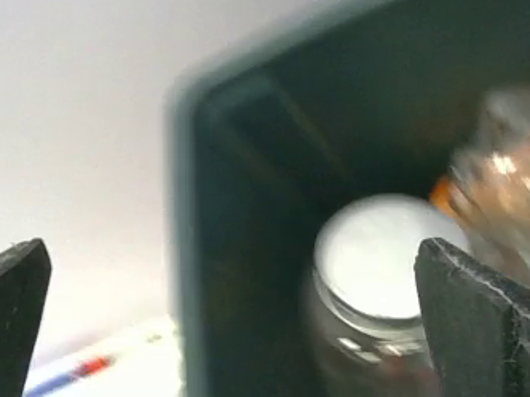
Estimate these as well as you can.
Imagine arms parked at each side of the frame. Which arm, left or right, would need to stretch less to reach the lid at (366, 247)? right
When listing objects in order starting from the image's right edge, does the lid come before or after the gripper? before
